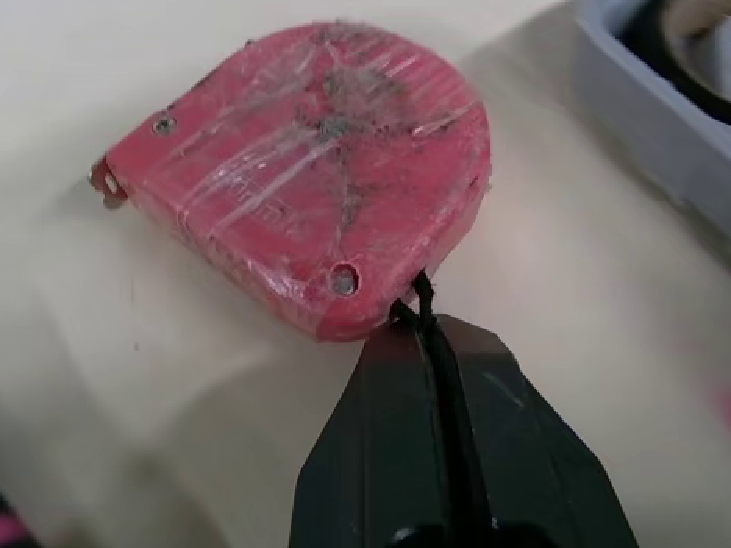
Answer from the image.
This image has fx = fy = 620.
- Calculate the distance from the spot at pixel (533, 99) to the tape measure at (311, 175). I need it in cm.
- roughly 5.4 centimetres
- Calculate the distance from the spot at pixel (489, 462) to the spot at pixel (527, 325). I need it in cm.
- roughly 4.6 centimetres
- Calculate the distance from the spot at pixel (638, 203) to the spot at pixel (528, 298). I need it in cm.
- roughly 2.9 centimetres
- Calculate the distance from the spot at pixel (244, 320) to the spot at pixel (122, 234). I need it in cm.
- roughly 3.1 centimetres
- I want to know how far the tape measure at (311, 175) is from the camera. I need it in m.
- That's 0.102 metres.
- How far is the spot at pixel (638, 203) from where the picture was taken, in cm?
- I'd say 11.4 centimetres.
